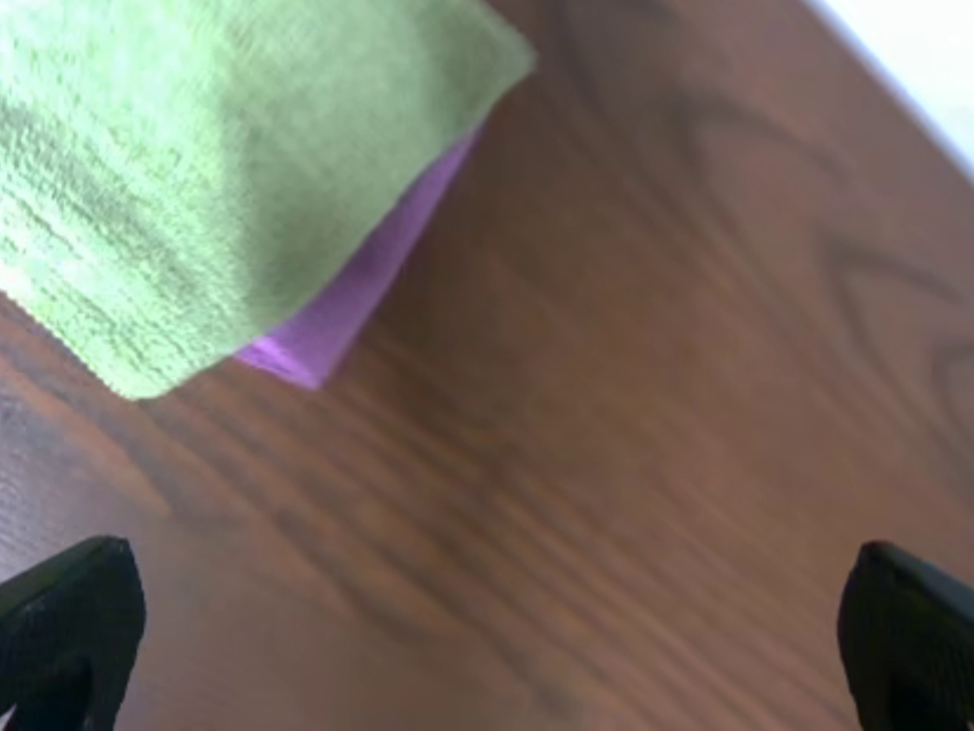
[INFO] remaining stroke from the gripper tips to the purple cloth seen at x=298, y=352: 0.15 m.
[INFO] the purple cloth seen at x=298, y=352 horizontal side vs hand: Left.
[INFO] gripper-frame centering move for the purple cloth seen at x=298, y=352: 0.06 m left and 0.05 m down.
